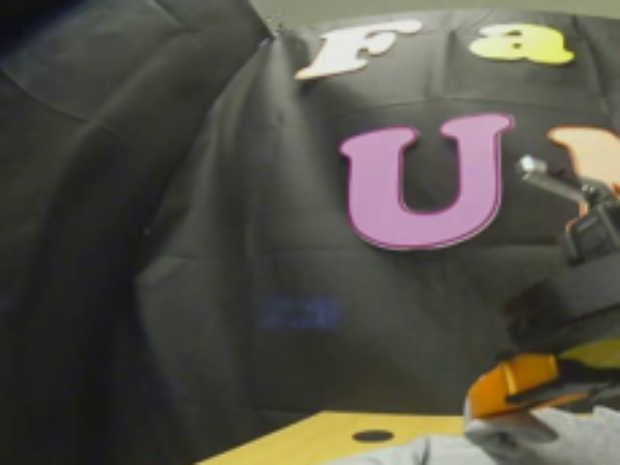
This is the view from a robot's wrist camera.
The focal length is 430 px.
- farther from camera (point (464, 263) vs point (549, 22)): point (549, 22)
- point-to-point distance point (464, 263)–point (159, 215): 65.9 centimeters
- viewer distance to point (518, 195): 64.2 centimeters
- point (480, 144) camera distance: 69.1 centimeters
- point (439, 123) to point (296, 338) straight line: 50.7 centimeters
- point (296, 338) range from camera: 70.1 centimeters
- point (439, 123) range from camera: 74.5 centimeters
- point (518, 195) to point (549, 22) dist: 56.3 centimeters
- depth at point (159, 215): 90.5 centimeters
